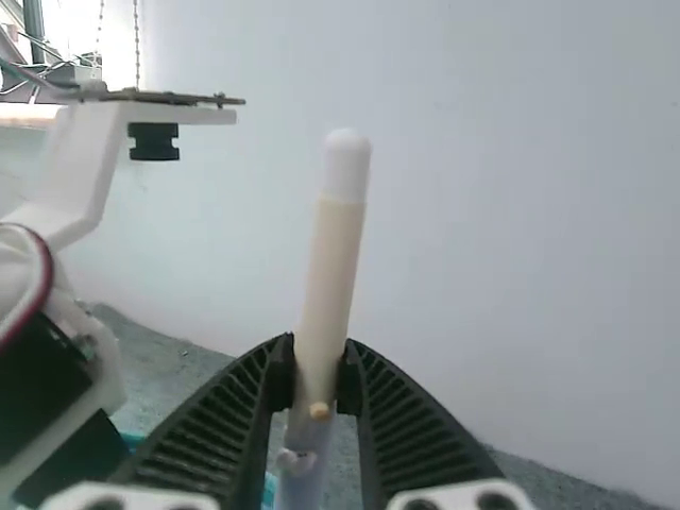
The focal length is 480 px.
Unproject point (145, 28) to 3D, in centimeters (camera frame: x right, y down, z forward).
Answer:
(-26.1, -29.1, 61.4)

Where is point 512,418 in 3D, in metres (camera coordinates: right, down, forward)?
(0.170, 0.169, 0.502)

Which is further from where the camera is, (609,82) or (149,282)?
(149,282)

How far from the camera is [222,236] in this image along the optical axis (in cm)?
63.5

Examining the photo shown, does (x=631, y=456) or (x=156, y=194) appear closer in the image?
(x=631, y=456)

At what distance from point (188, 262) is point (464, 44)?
1.504ft

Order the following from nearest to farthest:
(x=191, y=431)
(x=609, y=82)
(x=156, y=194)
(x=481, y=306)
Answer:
(x=191, y=431), (x=609, y=82), (x=481, y=306), (x=156, y=194)

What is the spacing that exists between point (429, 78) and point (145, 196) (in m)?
0.441

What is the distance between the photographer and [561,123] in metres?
0.408

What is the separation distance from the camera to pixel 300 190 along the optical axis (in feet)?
1.842

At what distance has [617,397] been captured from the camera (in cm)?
44.5

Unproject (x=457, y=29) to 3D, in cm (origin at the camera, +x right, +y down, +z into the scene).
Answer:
(9.6, -20.3, 43.0)

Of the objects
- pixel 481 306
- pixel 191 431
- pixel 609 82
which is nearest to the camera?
pixel 191 431

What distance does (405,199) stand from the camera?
498mm

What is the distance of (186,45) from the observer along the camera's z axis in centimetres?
58.8

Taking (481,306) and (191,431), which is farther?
(481,306)

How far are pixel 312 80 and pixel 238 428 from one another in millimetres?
483

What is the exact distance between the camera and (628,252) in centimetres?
40.9

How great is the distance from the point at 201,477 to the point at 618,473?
509mm

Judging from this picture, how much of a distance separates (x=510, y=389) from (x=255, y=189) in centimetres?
36.9

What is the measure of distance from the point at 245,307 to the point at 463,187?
0.341 m

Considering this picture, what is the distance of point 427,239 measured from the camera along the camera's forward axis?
0.496 m

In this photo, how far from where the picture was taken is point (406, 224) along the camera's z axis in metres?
0.505
